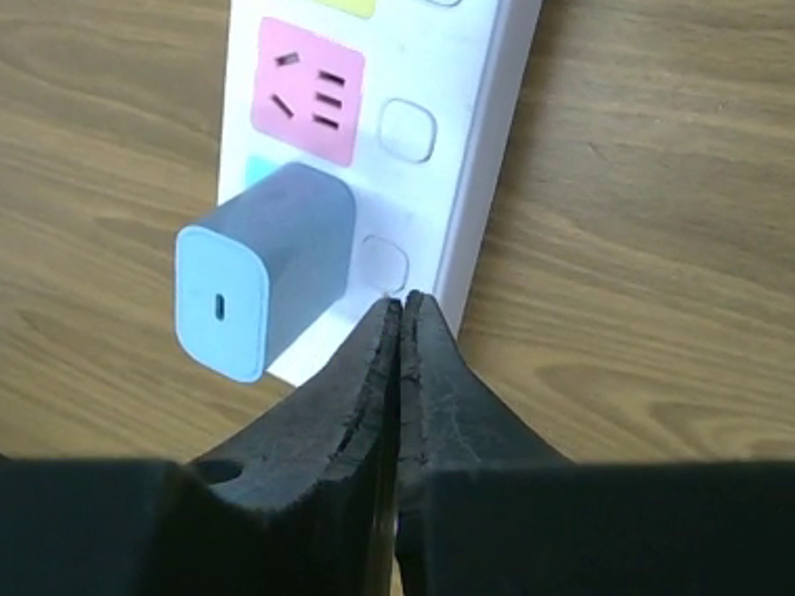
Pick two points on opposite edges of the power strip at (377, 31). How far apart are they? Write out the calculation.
Actual size: about 7.9 cm
Endpoints: (232, 11), (527, 53)
Apparent size = sqrt((527 - 232)^2 + (53 - 11)^2) = 298 px
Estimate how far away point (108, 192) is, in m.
0.323
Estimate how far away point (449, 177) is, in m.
0.210
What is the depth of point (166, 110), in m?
0.290
